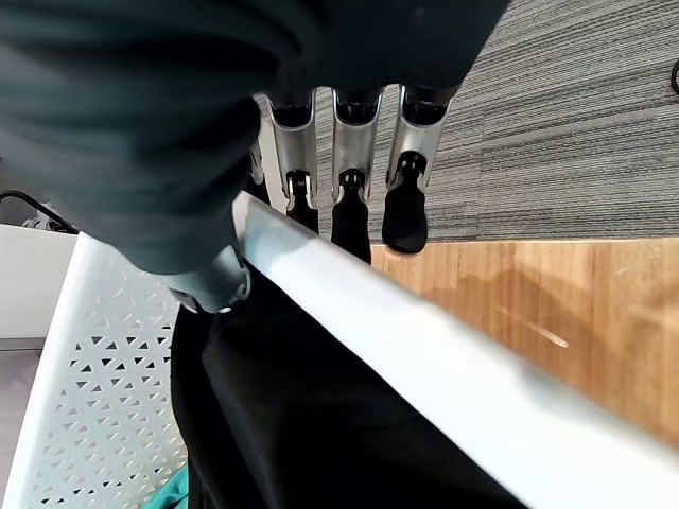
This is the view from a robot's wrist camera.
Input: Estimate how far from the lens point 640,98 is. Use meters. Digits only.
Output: 0.44
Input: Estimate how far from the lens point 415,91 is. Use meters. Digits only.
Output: 0.09
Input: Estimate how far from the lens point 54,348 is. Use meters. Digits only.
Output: 0.14
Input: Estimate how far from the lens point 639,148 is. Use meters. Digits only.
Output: 0.44
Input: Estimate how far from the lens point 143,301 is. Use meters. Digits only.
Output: 0.15
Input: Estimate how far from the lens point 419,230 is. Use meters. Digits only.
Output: 0.12
